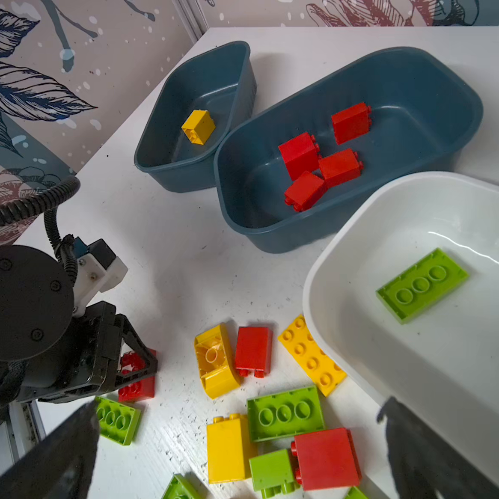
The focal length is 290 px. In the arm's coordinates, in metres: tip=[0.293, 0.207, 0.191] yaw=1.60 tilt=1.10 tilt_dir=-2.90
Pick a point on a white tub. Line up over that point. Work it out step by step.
White tub: at (334, 249)
Going straight down, the gripper lands at: (321, 437)
Gap right in the picture ≈ 0.038 m
Gap up in the picture ≈ 0.122 m
Picture right, in the arm's axes = (cos(yaw), sin(yaw)) = (cos(1.60), sin(1.60)) = (-0.029, 1.000)
Picture up, in the arm's axes = (-sin(yaw), cos(yaw)) = (-1.000, -0.029)
Move = gap right * picture right + gap up * picture up = 0.038 * (-0.029, 1.000) + 0.122 * (-1.000, -0.029) = (-0.123, 0.034) m
Target = tip + move = (0.293, 0.207) + (-0.123, 0.034) = (0.170, 0.241) m
Length of the move = sqrt((-0.123)^2 + 0.034^2) = 0.128 m
Lined up before the move (within 0.02 m)? 0.128 >= 0.02, so no
